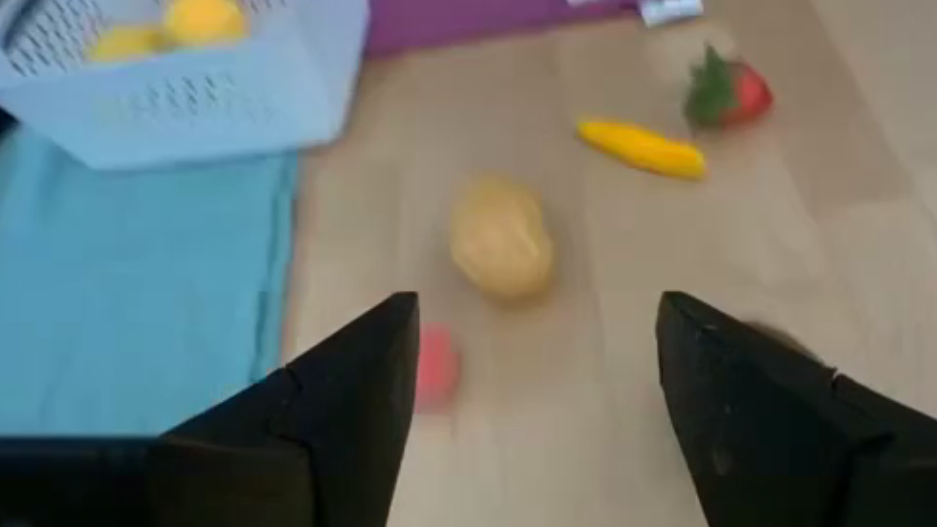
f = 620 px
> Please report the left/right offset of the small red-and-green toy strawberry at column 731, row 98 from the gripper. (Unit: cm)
10 cm to the right
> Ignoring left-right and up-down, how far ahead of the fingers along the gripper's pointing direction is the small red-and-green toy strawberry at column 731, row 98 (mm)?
185 mm
